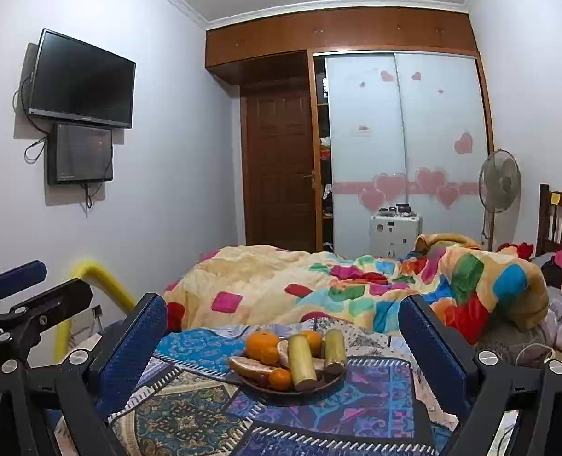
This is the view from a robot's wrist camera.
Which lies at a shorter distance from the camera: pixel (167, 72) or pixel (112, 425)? pixel (112, 425)
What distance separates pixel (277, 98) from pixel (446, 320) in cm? 284.1
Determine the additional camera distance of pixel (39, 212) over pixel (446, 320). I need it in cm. 31.3
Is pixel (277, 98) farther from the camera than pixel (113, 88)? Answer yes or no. yes
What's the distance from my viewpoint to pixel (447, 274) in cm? 83.7
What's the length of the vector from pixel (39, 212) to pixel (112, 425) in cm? 116.0
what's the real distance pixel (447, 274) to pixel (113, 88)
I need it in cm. 183.6
